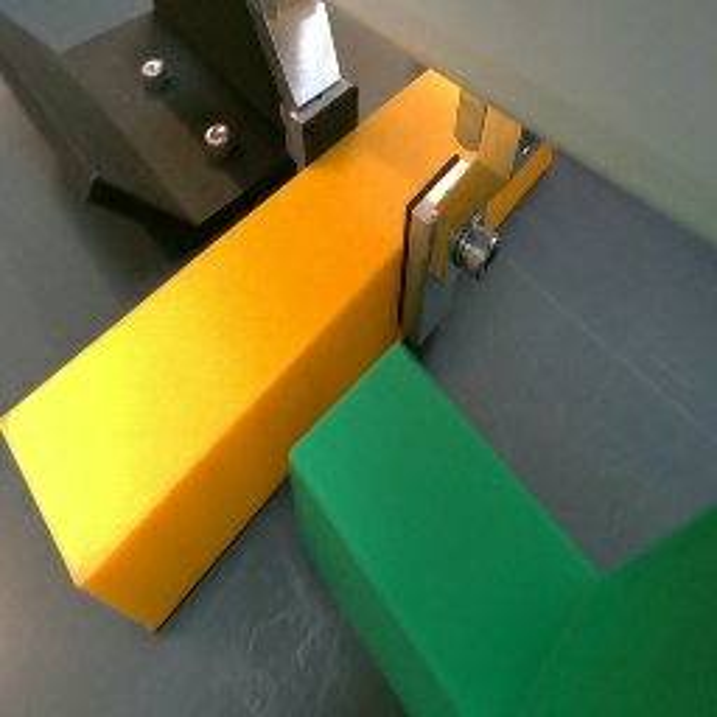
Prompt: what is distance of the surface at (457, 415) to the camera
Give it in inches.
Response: About 3.4 inches

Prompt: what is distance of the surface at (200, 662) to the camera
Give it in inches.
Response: About 4.2 inches

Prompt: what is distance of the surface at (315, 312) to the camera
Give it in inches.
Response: About 4.1 inches

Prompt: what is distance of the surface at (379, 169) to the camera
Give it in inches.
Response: About 5.0 inches

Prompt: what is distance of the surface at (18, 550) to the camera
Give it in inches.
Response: About 4.6 inches

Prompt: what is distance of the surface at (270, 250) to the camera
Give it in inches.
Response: About 4.5 inches

